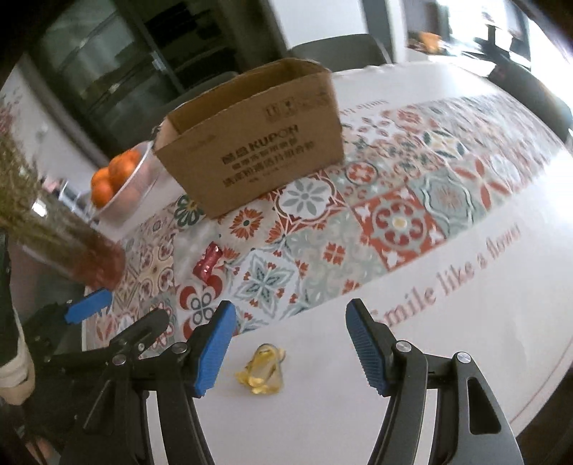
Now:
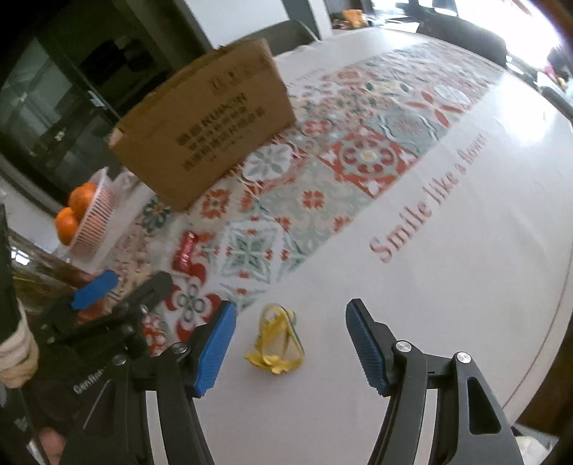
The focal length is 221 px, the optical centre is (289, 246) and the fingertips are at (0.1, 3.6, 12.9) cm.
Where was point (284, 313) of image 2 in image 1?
[275, 352]
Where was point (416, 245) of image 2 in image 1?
[410, 326]
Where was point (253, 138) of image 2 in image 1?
[297, 168]
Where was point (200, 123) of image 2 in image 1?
[247, 146]
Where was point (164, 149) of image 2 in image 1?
[208, 163]
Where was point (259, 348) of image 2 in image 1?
[248, 370]
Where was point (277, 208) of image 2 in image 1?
[299, 251]
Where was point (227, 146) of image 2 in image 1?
[269, 172]
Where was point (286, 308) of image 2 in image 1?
[279, 348]
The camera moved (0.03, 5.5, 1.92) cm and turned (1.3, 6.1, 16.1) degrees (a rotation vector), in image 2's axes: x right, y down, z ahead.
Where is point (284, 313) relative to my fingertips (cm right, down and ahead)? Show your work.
Match in image 1: (275, 352)
Lens distortion: too large to triangulate
Estimated depth ≈ 17.0 cm
Right of the camera ≈ -0.5 cm
Down from the camera ≈ 5.3 cm
From the fingertips = (right, down, depth) - fingertips = (-0.5, 5.3, 17.0) - (0.1, 3.6, 12.9) = (-0.6, 1.7, 4.1) cm
Would closing now pinch that exact spot? no
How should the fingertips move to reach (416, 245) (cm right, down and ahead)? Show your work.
Match in image 1: (410, 326)
Lens distortion: too large to triangulate
Estimated depth ≈ 18.5 cm
Right of the camera ≈ 12.0 cm
Down from the camera ≈ -0.1 cm
From the fingertips = (right, down, depth) - fingertips = (12.0, -0.1, 18.5) - (0.1, 3.6, 12.9) = (11.9, -3.7, 5.6) cm
Would closing now pinch that exact spot? no
